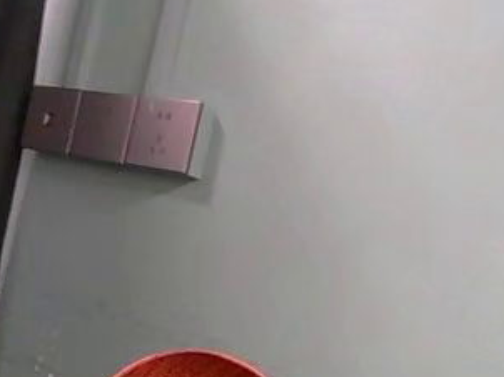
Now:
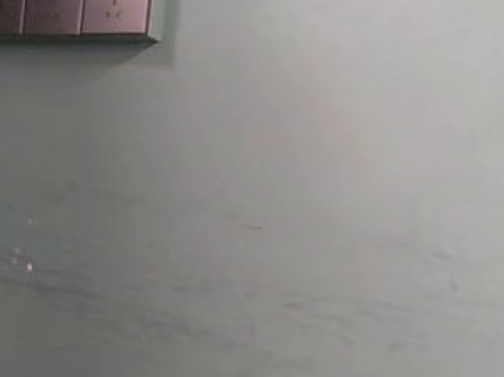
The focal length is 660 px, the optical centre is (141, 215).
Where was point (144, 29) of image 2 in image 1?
[185, 167]
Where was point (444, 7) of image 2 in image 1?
[481, 191]
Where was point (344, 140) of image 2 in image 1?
[371, 306]
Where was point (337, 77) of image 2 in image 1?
[369, 242]
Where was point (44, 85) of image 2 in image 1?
[84, 202]
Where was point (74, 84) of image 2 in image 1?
[113, 206]
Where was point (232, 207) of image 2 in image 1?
[254, 354]
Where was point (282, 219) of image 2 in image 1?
[302, 374]
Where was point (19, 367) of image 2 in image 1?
out of view
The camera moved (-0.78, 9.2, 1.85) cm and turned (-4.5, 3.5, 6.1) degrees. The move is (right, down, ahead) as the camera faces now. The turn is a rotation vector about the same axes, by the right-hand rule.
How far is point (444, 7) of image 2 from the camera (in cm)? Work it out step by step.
Match in image 1: (481, 191)
Lens distortion: small
Without the rotation = (481, 191) rotated by (4.5, -3.5, -6.1) degrees = (427, 107)
Parallax in y = 107 - 7 = 100 px
Pixels from centre = 107 - 215 = -108 px
Depth = (focal length * move down - pixels from centre * move ahead) / parallax = (660 * 9.2 - (-108) * 1.85) / 100 = (6072 - (-199.8)) / 100 = 6271.8 / 100 = 62.7 cm
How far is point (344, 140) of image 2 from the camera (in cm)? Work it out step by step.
Match in image 1: (371, 306)
Lens distortion: small
Without the rotation = (371, 306) rotated by (4.5, -3.5, -6.1) degrees = (331, 230)
Parallax in y = 230 - 140 = 90 px
Pixels from centre = 230 - 215 = 15 px
Depth = (focal length * move down - pixels from centre * move ahead) / parallax = (660 * 9.2 - 15 * 1.85) / 90 = (6072 - 27.75) / 90 = 6044.25 / 90 = 67.2 cm
